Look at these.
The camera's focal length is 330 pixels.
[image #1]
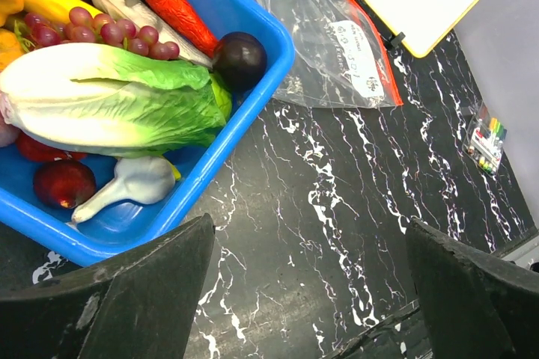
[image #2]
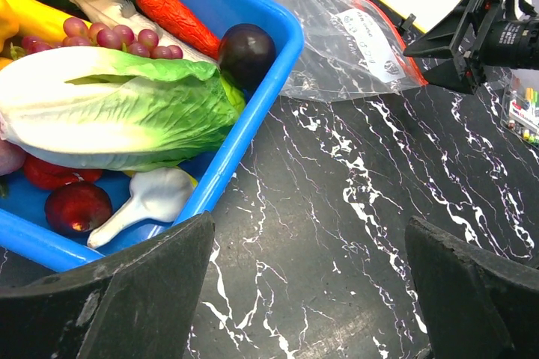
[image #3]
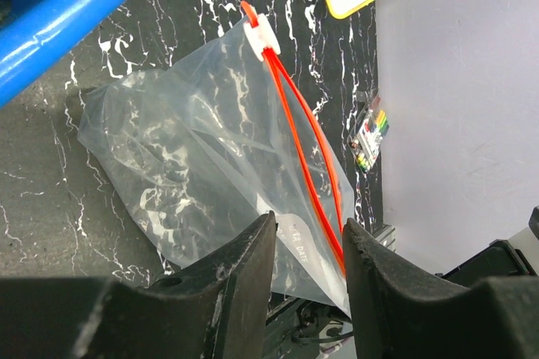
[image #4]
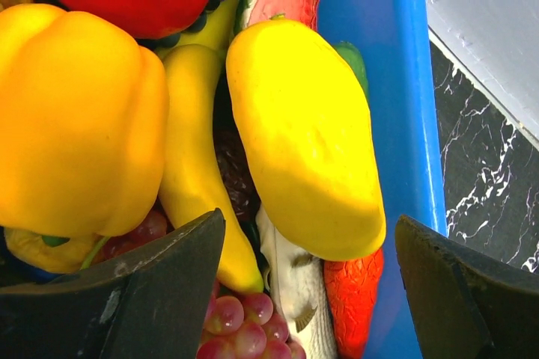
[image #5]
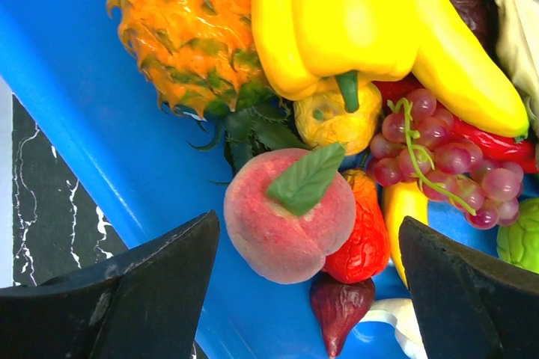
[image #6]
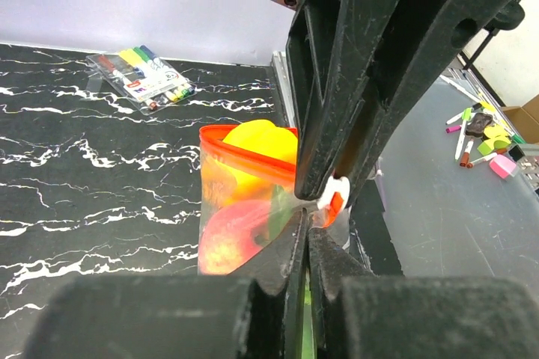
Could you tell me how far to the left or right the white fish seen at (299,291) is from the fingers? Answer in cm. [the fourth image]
0.5 cm left

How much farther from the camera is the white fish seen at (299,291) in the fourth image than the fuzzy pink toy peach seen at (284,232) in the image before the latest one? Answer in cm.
4.4 cm

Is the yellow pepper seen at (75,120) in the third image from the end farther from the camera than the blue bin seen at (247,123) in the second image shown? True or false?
False

